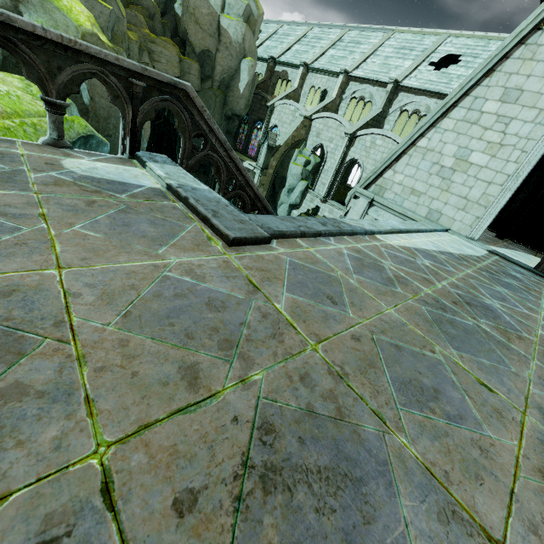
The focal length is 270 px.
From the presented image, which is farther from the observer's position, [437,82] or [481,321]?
[437,82]

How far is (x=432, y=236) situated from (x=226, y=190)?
5391 millimetres

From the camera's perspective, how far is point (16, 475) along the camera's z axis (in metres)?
0.87

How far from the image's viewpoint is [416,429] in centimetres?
156

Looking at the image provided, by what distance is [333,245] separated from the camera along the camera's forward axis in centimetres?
387

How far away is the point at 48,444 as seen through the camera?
96 cm

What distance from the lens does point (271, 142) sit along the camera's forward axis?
1054 inches

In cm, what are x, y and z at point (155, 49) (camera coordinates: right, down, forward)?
(-1078, -2065, 2527)

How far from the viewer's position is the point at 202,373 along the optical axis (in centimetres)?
141

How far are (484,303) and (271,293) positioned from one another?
3416 mm

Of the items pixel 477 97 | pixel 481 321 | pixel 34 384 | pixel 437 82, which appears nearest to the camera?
pixel 34 384

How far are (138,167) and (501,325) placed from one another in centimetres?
528

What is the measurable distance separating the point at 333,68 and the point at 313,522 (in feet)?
123

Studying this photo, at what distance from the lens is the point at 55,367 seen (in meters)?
1.19

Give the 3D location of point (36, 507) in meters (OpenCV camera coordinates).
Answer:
(-0.72, 0.72, 0.83)

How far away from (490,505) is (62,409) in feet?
6.50

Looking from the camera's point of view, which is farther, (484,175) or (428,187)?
(428,187)

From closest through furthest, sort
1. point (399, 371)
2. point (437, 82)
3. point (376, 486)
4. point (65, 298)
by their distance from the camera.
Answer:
point (376, 486), point (65, 298), point (399, 371), point (437, 82)

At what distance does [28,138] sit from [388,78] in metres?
29.0

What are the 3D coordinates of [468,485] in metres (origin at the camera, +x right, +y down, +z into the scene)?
(0.99, 1.07, 1.36)

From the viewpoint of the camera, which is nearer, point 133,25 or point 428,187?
point 428,187

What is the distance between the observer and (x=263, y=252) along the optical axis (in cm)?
291

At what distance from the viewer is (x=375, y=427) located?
1479 millimetres
